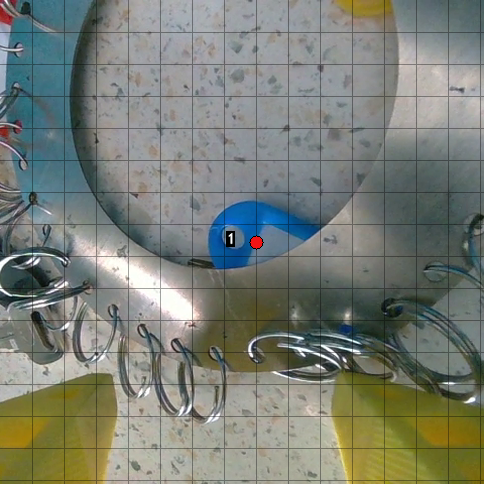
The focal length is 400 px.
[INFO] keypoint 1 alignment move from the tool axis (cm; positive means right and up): [+0.8, +2.9]
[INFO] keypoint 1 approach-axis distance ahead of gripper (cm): 2.1
